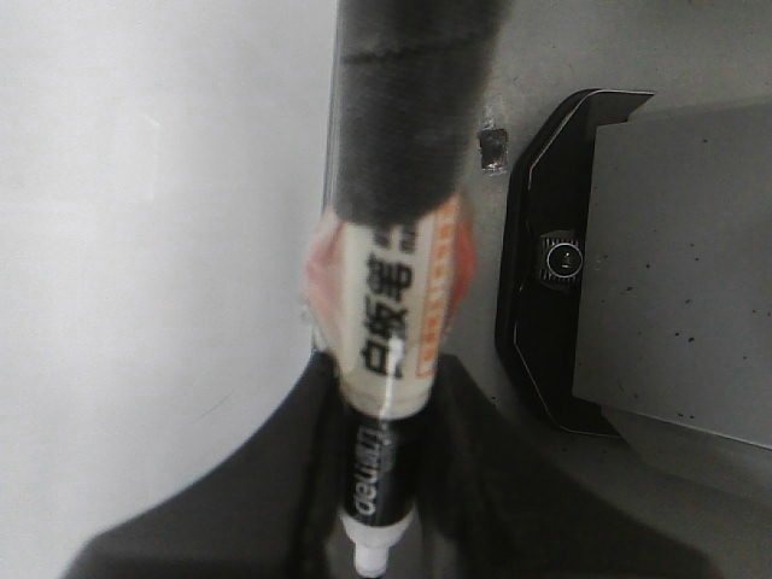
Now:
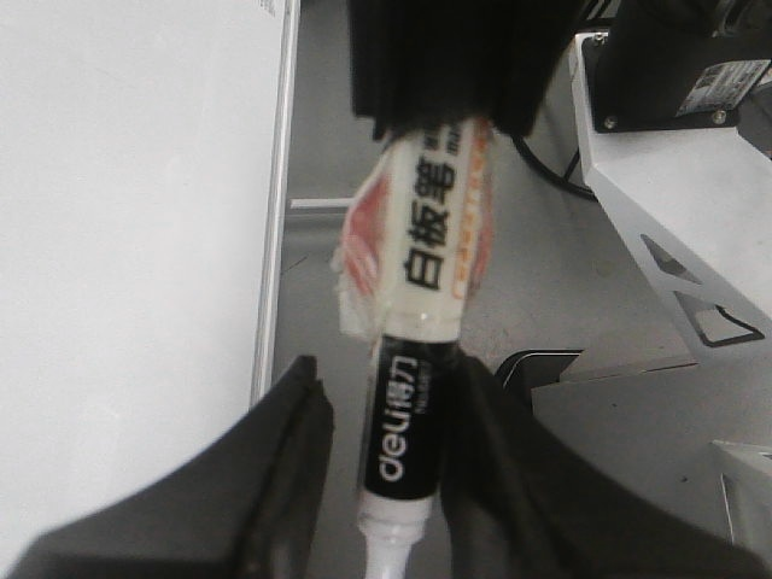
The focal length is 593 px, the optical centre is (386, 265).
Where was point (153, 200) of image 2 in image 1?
out of view
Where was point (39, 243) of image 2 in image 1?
out of view
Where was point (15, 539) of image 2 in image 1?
[82, 183]
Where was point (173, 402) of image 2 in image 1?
[244, 56]
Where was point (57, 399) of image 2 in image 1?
[109, 20]
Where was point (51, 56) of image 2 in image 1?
out of view
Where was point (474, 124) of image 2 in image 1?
moved
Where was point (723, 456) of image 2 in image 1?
out of view
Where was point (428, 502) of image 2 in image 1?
moved
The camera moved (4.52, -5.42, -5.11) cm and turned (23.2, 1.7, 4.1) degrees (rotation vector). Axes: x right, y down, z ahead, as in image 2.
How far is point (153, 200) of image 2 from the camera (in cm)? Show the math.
Same point in image 1: out of view, so can't triangulate
Estimated depth ≈ 36.0 cm
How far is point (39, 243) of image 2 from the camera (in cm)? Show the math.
Same point in image 1: out of view, so can't triangulate
Estimated depth ≈ 29.7 cm
